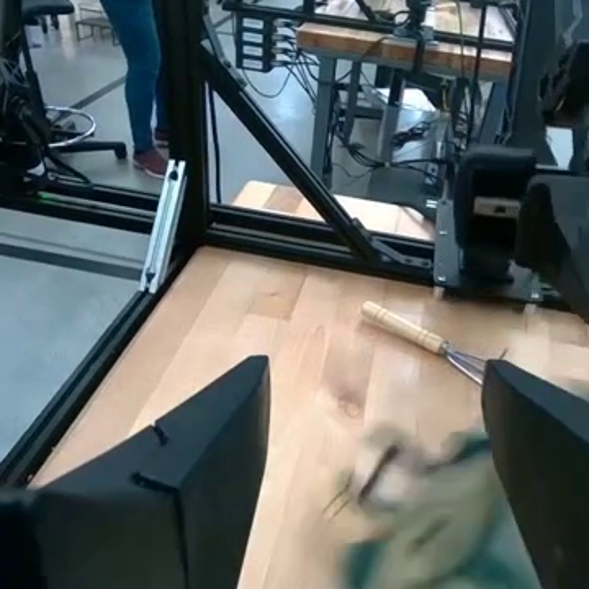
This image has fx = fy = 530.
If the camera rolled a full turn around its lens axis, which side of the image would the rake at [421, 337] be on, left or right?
right
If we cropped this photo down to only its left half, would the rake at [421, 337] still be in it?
no
